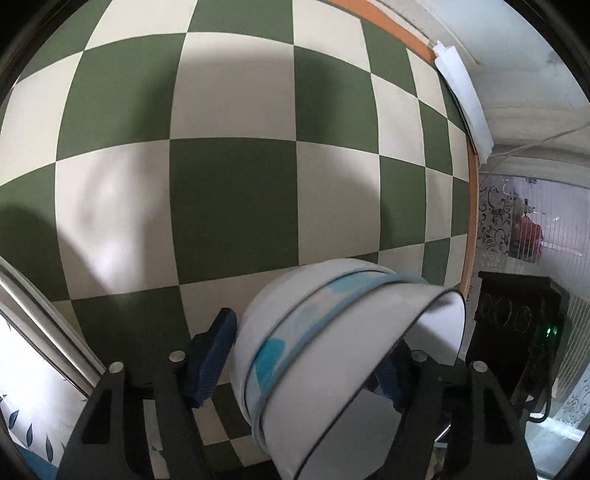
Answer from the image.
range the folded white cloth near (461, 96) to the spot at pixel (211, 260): 372 mm.
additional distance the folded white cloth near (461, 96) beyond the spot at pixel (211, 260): 80 mm.
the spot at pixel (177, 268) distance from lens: 114 mm.
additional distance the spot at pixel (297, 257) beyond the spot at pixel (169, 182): 45 mm.
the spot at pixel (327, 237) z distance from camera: 156 mm.
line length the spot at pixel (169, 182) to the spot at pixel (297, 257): 91 mm.
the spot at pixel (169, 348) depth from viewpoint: 117 mm.
